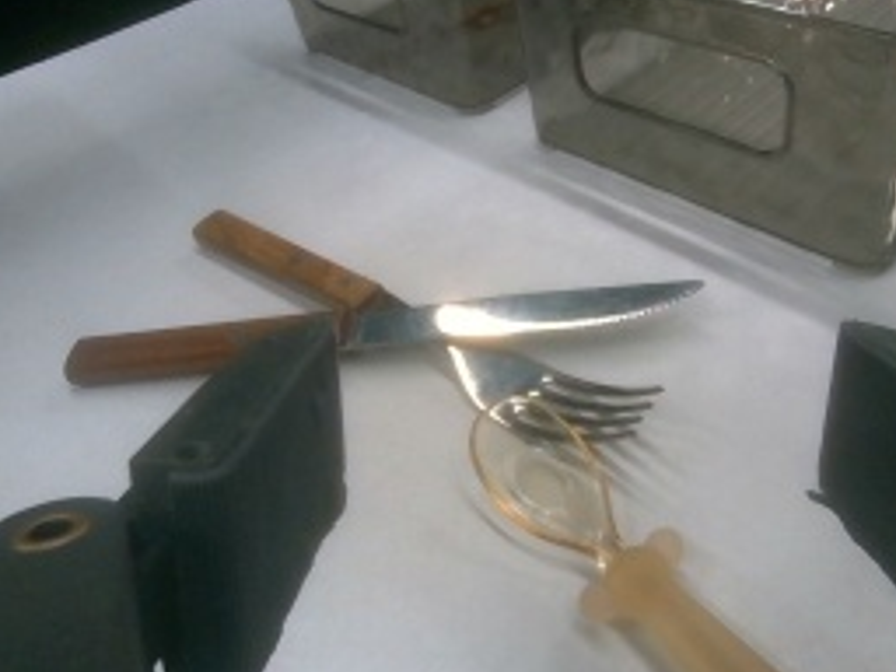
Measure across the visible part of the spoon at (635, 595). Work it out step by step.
Physical size: about 2.1 cm
Edges: (606, 621), (677, 559)
Size in the image = sqrt((677 - 606)^2 + (621 - 559)^2) = 94 px
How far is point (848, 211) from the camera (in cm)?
22.2
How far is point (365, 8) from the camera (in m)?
0.353
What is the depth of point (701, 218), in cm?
26.5
